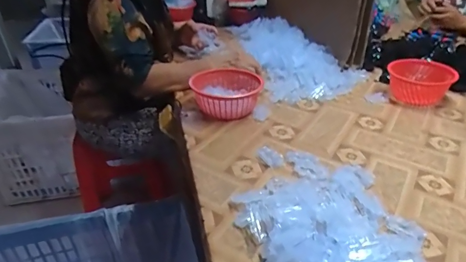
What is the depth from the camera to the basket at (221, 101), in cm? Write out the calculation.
Edges: (188, 84), (264, 84)
Real span parallel to the image plane ≈ 20.1 cm
Span in pixels = 264 - 188 = 76 px
Focal length ≈ 360 px
Depth = focal length * real span / span in pixels = 360 * 20.1 / 76 = 95.2 cm
